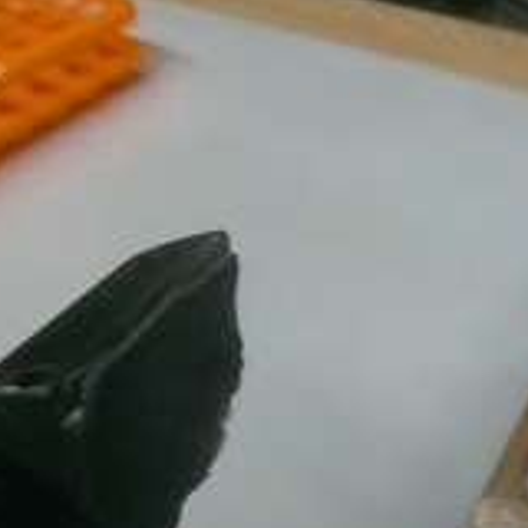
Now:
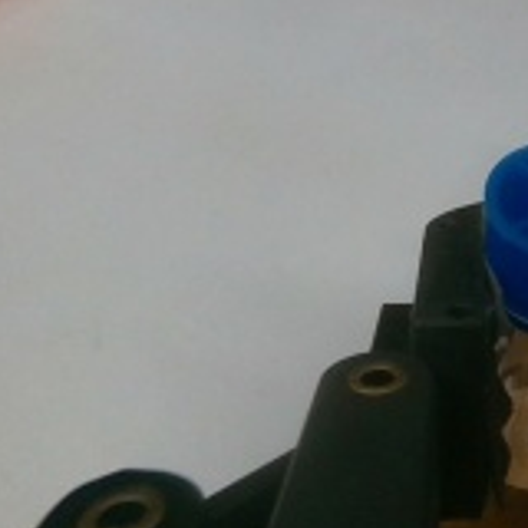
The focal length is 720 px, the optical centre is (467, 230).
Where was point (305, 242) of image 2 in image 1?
[382, 327]
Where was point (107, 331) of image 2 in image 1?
hidden
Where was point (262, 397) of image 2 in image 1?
[343, 460]
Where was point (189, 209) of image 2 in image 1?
[284, 294]
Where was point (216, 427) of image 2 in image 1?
[303, 483]
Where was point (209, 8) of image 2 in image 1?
[304, 119]
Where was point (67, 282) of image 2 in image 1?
hidden
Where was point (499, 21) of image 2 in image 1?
out of view
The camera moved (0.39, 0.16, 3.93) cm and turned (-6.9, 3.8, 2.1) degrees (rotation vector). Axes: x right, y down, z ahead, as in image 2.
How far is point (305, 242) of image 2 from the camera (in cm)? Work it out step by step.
In image 1: (382, 327)
Lens distortion: small
Corrected for the turn = (382, 327) rotated by (6.9, -3.8, -2.1) degrees = (336, 244)
Parallax in x = 336 − 305 = 31 px
Pixels from centre = 336 − 467 = -131 px
Depth = (focal length × move right − pixels from centre × move ahead) ÷ parallax = (720 × 0.39 − (-131) × 3.93) ÷ 31 = (280.8 − (-514.83)) ÷ 31 = 795.63 ÷ 31 = 25.7 cm
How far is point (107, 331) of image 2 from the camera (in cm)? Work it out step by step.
In image 1: hidden, so can't triangulate
Depth by eye ≈ 22.6 cm
